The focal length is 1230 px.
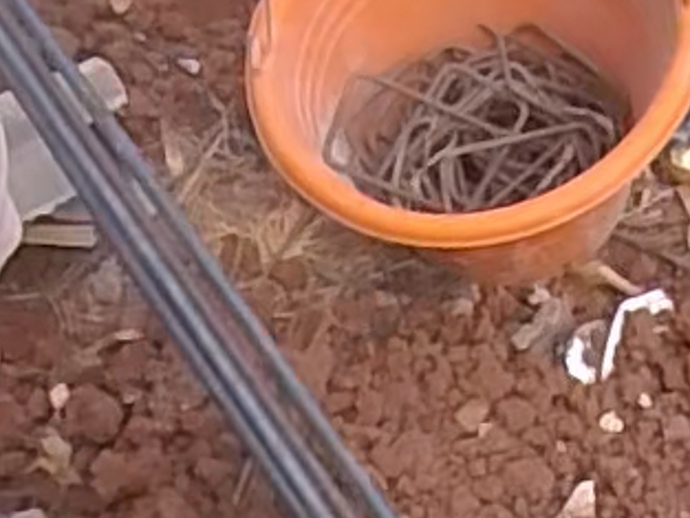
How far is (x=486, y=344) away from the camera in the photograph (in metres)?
0.73

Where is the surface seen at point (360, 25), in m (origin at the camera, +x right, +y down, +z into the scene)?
(0.010, -0.144, 0.754)

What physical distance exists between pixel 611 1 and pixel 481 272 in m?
0.18

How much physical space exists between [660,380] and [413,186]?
0.597 ft

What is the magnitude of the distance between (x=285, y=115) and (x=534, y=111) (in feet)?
0.49

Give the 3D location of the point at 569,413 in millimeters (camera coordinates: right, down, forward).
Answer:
(129, 88, 698)

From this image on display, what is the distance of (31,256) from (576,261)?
0.35m

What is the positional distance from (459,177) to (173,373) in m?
0.21

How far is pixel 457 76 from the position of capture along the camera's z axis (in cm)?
72.0

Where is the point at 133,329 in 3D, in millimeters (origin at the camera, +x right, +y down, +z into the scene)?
(-128, 43, 776)

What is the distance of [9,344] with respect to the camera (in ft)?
2.56

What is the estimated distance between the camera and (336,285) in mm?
785

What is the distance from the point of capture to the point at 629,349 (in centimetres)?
71.8

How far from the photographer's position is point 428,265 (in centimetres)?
78.4

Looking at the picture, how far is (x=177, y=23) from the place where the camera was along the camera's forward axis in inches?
34.66

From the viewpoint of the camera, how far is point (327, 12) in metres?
0.73

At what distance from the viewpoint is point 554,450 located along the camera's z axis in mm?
685
